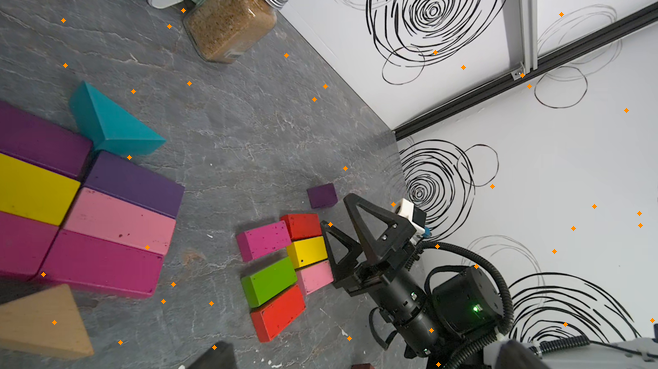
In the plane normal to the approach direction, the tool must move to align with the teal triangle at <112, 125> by 176 mm to the left and 39 mm up.
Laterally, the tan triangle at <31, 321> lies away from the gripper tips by 166 mm to the left.
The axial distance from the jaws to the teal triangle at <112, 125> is 134 mm.
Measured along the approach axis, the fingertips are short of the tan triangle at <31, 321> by 36 mm.
